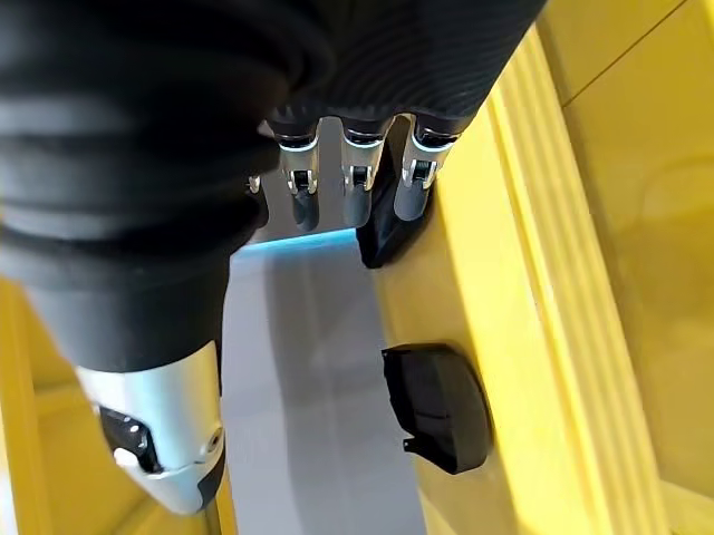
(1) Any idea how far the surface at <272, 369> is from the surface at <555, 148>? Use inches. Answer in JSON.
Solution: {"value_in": 28.7}
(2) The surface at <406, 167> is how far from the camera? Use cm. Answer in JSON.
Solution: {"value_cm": 14.1}
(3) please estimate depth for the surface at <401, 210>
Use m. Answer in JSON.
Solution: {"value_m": 0.162}
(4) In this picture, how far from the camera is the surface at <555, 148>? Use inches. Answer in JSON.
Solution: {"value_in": 7.5}
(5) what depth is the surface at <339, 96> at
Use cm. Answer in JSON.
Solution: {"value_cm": 7.8}
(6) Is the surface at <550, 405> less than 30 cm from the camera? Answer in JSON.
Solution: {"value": true}
